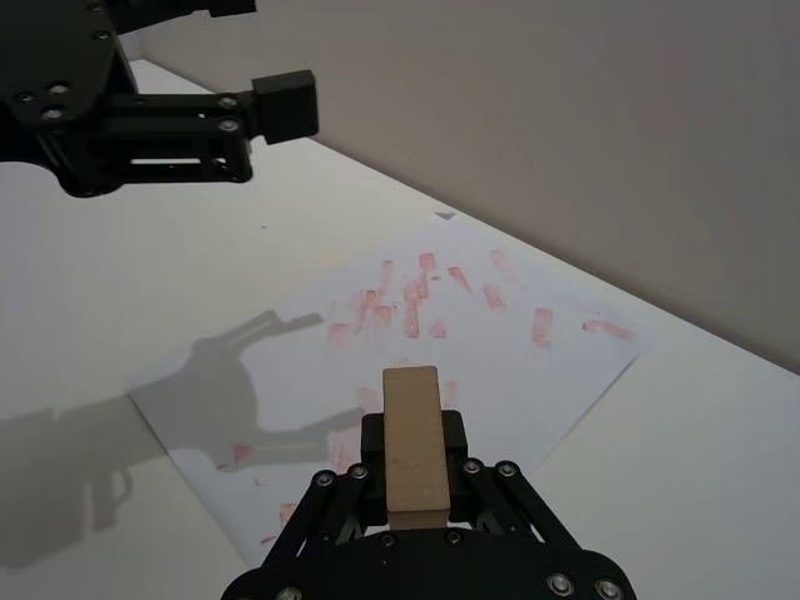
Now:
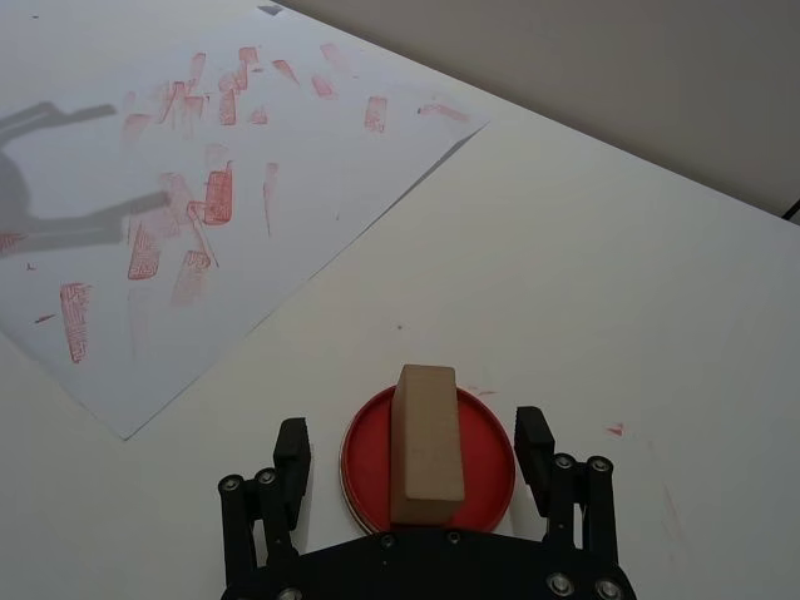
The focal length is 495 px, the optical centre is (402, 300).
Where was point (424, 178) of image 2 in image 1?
[593, 406]
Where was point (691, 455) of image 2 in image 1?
out of view
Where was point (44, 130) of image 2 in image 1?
[268, 339]
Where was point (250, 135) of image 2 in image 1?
[432, 350]
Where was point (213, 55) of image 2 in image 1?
[399, 262]
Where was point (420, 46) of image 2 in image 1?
[581, 253]
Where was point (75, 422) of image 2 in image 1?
out of view
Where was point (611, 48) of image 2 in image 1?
[786, 279]
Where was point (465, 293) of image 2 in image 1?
[644, 551]
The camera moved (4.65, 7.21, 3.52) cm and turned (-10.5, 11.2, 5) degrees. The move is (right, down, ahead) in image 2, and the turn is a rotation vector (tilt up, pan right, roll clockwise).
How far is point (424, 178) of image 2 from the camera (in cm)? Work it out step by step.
Match in image 1: (593, 406)
Lens distortion: small
Without the rotation = (593, 406) rotated by (10.5, -11.2, -5) degrees = (490, 299)
Shift in y = 299 − 178 = 121 px
Pixels from centre = 299 − 300 = -1 px
Depth = (focal length × move down − pixels from centre × move ahead) / shift = (495 × 7.21 − (-1) × 3.52) / 121 = (3568.95 − (-3.52)) / 121 = 3572.47 / 121 = 29.5 cm
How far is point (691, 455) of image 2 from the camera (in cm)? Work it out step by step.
Match in image 1: out of view, so can't triangulate
Depth ≈ 20.9 cm
